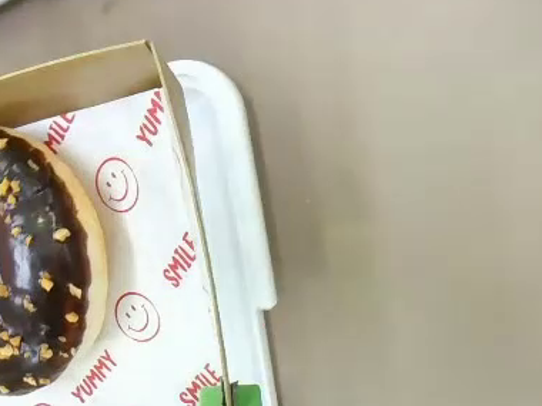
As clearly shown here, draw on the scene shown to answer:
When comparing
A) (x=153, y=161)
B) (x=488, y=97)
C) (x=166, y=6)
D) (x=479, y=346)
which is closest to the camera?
(x=153, y=161)

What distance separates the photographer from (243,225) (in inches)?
13.76

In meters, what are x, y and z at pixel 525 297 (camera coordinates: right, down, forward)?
(0.175, 0.059, 0.320)

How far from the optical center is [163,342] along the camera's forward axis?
16.8cm

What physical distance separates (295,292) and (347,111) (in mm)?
134

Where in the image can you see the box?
(180, 185)

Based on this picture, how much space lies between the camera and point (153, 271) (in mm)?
167

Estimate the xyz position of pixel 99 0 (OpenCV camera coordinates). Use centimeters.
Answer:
(-13.5, -16.8, 38.2)

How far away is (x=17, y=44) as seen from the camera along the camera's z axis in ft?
1.37

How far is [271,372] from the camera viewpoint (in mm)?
376

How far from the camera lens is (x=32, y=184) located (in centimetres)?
14.9

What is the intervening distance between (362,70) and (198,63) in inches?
4.28

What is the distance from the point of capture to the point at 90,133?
6.70 inches

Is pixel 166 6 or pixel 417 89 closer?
pixel 417 89

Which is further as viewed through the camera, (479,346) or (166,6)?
(166,6)

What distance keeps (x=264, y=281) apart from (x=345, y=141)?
0.11 meters

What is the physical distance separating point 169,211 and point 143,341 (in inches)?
1.86

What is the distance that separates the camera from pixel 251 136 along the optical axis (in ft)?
1.19
